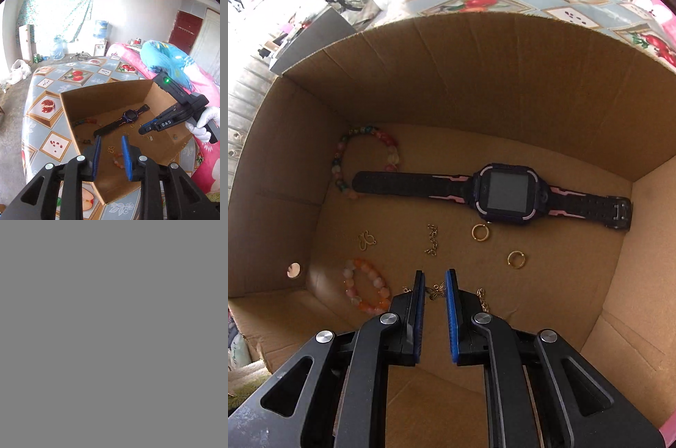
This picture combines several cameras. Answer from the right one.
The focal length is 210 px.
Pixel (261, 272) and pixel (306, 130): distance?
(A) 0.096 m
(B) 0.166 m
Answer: B
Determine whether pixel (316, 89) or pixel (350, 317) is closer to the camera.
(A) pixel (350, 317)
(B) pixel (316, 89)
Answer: B
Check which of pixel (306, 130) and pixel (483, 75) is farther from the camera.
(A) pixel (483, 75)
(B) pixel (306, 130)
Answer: B
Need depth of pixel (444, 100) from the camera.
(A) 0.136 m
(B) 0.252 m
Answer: A
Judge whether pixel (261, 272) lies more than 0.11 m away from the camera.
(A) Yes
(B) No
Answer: A
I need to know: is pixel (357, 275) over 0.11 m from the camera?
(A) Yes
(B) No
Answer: A
